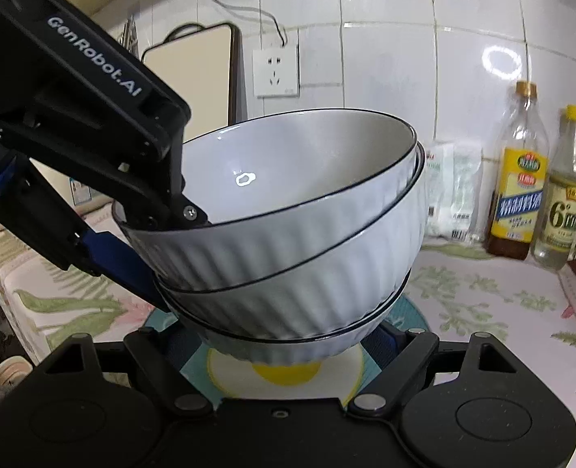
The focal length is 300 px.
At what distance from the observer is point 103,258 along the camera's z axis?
12.2 cm

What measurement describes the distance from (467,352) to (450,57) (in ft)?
1.496

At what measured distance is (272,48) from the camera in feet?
1.520

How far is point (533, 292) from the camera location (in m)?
0.287

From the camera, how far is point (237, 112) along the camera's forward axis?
55.1 cm

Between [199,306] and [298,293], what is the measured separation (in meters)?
0.035

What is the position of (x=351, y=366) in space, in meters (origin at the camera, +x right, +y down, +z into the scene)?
(0.044, 0.091, 0.192)

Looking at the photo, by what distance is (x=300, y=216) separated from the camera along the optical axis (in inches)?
2.72

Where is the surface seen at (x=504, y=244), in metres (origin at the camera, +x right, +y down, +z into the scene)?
(0.318, 0.012, 0.361)

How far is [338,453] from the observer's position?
0.042m

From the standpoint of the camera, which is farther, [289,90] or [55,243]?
[289,90]

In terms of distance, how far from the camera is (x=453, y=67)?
0.357 metres

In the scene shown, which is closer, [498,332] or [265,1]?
[498,332]

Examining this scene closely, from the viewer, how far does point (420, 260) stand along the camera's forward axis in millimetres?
369

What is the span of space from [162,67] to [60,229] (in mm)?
599

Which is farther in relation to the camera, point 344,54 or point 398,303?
point 344,54

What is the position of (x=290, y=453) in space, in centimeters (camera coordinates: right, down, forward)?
(0.1, 3.8, 4.2)

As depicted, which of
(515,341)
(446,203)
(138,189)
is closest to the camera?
(138,189)

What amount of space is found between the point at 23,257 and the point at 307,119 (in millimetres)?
563

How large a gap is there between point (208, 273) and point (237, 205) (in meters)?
0.076

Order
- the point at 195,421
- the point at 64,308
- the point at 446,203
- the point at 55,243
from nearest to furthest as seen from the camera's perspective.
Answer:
the point at 195,421, the point at 55,243, the point at 64,308, the point at 446,203

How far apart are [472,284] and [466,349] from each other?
291mm

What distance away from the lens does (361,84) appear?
435 millimetres
